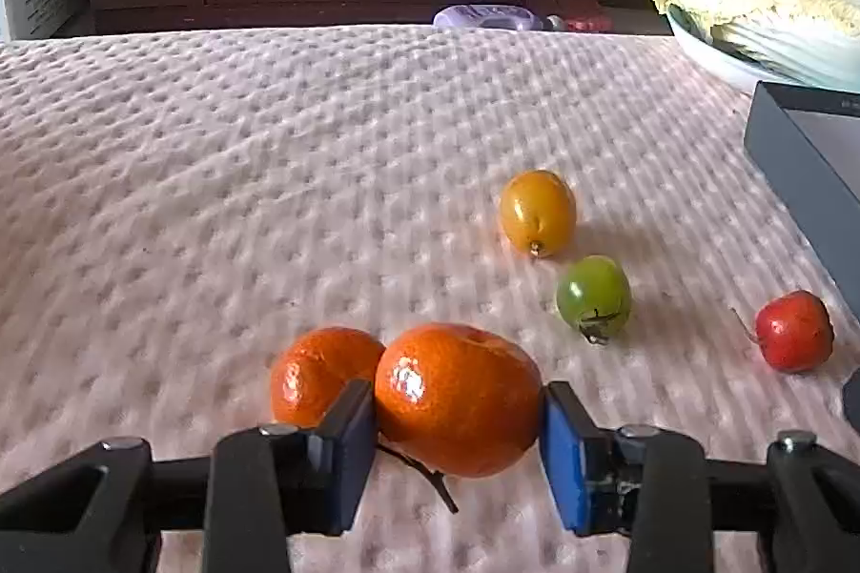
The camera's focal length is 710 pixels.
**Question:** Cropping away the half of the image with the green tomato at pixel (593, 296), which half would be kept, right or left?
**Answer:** Left

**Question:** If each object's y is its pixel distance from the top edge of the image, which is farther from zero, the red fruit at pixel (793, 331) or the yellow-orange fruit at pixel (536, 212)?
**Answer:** The red fruit

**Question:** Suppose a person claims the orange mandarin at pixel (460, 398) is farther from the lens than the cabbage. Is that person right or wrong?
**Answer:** Wrong

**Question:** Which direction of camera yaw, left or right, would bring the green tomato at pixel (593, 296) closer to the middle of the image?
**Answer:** Right

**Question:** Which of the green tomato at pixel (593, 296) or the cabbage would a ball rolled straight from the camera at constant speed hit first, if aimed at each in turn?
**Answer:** The green tomato

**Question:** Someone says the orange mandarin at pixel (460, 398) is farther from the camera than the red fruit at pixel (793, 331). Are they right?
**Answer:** No

